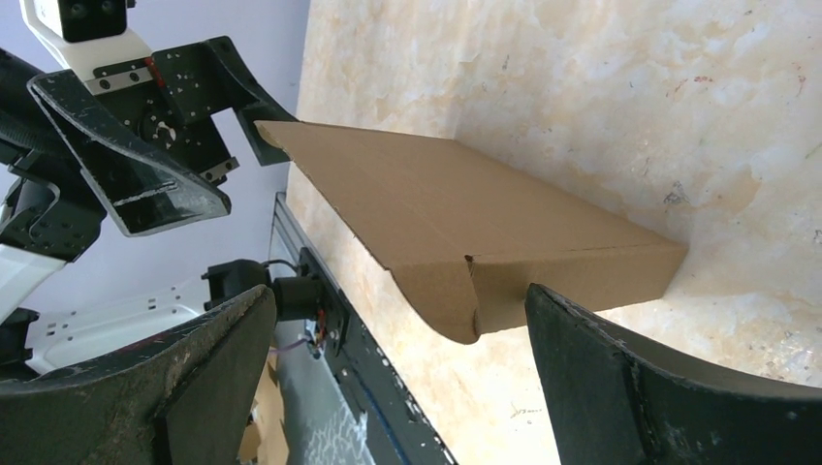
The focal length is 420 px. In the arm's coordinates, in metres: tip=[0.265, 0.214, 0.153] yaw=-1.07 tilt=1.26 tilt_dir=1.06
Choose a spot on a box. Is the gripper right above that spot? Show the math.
Box: at (475, 232)
Going straight down, the gripper lands at: (626, 284)
Error right in the image ≈ 0.008 m (as if seen from straight overhead; perspective puts the point's pixel left of the landing spot)
Error up in the image ≈ 0.023 m
Image right, in the arm's axes = (cos(yaw), sin(yaw)) = (cos(-1.07), sin(-1.07)) = (0.480, -0.877)
Image up, in the arm's axes = (-sin(yaw), cos(yaw)) = (0.877, 0.480)
Move = error right × image right + error up × image up = 0.008 × (0.480, -0.877) + 0.023 × (0.877, 0.480) = (0.024, 0.004) m
Target = tip + move = (0.265, 0.214) + (0.024, 0.004) = (0.289, 0.218) m
Distance to move = √(0.024² + 0.004²) = 0.024 m
Lined up (within 0.02 m)? 0.024 ≥ 0.02, so no
